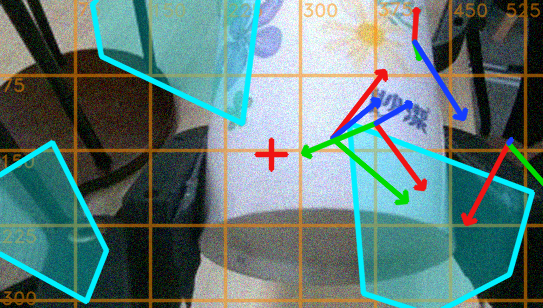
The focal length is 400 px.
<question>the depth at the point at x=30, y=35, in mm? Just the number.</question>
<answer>141</answer>
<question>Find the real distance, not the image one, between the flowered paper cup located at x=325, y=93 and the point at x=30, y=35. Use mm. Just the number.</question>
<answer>123</answer>
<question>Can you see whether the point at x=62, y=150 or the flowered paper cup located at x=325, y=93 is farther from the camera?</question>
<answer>point at x=62, y=150</answer>
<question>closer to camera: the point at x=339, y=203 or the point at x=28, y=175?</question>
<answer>point at x=339, y=203</answer>
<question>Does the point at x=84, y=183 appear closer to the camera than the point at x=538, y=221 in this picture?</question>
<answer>No</answer>
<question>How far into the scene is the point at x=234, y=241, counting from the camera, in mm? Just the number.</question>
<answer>82</answer>
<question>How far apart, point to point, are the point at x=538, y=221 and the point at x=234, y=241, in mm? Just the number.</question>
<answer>55</answer>
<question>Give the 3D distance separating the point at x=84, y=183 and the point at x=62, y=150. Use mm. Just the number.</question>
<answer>26</answer>
